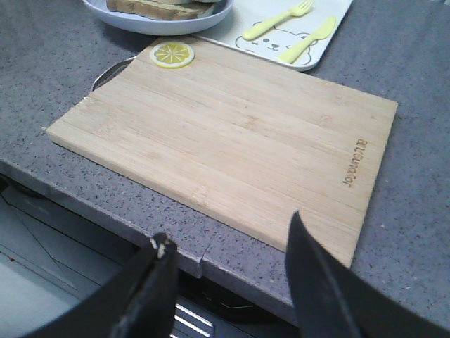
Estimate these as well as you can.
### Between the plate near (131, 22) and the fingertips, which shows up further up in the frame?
The plate near (131, 22)

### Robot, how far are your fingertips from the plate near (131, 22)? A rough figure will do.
About 420 millimetres

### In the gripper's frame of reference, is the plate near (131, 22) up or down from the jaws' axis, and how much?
80 millimetres up

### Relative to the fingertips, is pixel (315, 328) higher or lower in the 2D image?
Lower

